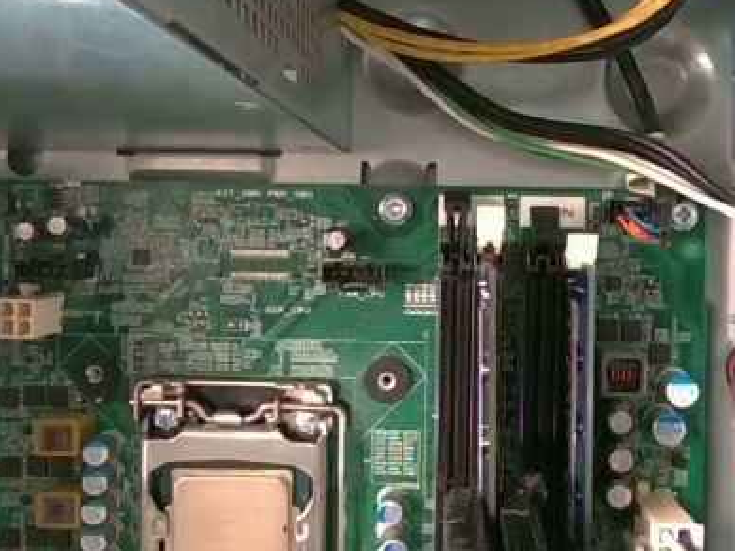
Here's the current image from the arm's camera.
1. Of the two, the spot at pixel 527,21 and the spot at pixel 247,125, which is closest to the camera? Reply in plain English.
The spot at pixel 247,125 is nearer.
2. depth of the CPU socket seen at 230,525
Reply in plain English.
Around 0.193 m.
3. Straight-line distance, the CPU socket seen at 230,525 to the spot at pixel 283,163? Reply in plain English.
Best guess: 0.092 m.
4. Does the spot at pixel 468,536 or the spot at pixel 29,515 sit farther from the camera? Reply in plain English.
The spot at pixel 29,515 is the farther one.
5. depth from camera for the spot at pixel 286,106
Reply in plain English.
I'd estimate 0.130 m.
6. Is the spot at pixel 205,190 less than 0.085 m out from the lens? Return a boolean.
False
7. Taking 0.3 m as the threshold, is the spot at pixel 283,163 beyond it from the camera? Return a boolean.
False
